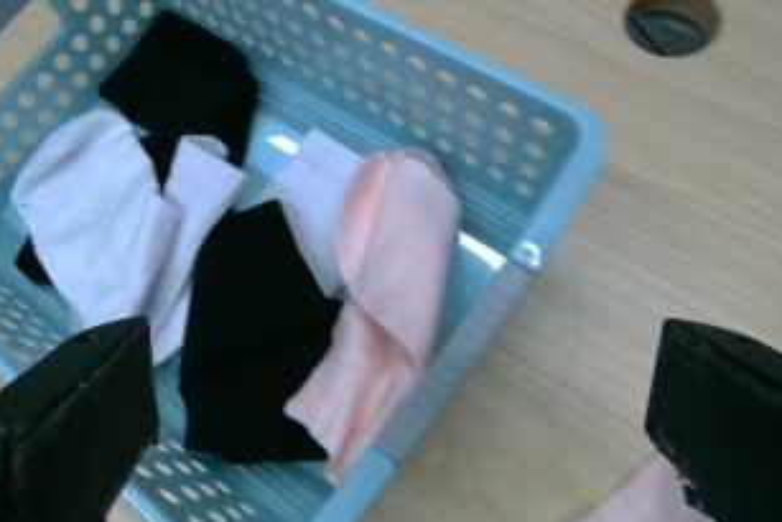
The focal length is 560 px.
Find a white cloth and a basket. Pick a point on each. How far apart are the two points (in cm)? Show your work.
White cloth: pixel (118, 232), depth ~ 27.8 cm
Basket: pixel (362, 77), depth ~ 27.1 cm
Offset across the image ~ 14.4 cm
Depth offset = 27.8 - 27.1 = 0.7 cm
Straight-line distance = sqrt(offset across the image**2 + depth offset**2) = sqrt(14.4**2 + 0.7**2) = 14.4 cm
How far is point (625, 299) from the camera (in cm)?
26.1
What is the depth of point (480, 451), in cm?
25.2
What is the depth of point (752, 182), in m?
0.268
